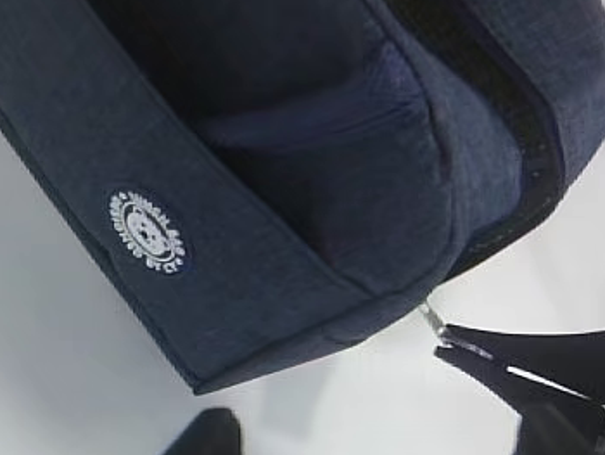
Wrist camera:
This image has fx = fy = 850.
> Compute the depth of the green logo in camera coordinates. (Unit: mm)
can't see any green logo
